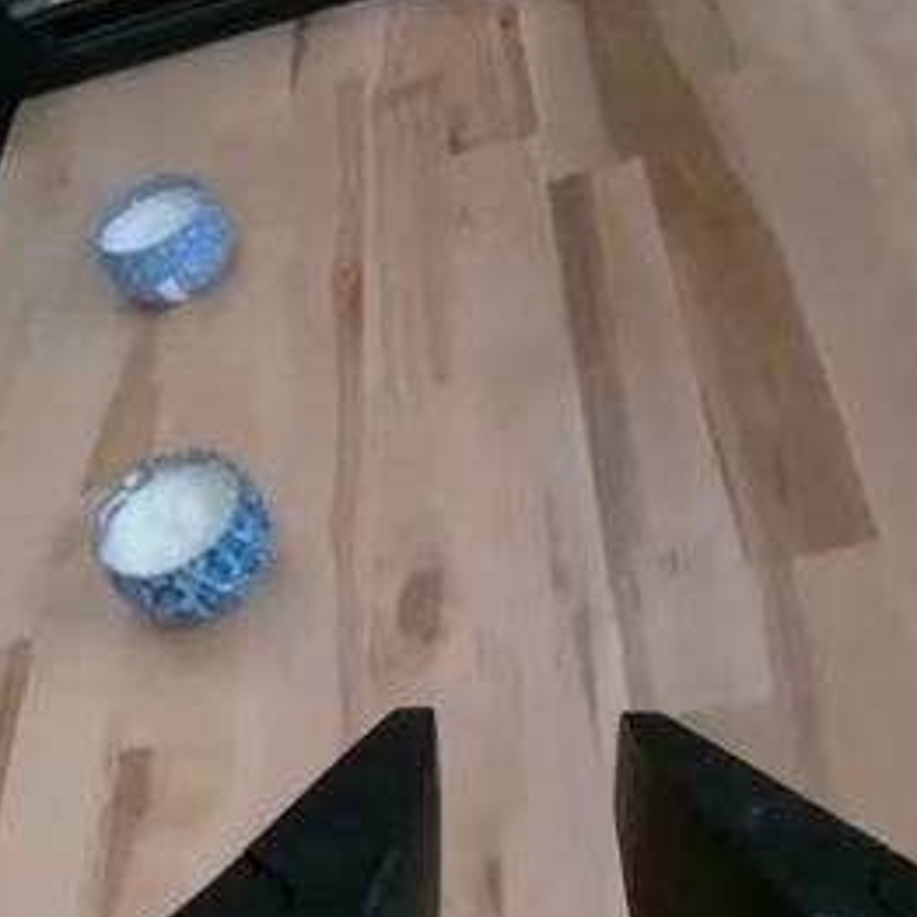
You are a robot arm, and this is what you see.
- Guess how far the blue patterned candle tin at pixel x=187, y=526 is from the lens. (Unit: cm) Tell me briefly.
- Approximately 40.3 cm.
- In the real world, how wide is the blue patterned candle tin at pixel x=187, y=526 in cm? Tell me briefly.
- Looks like 6.1 cm.
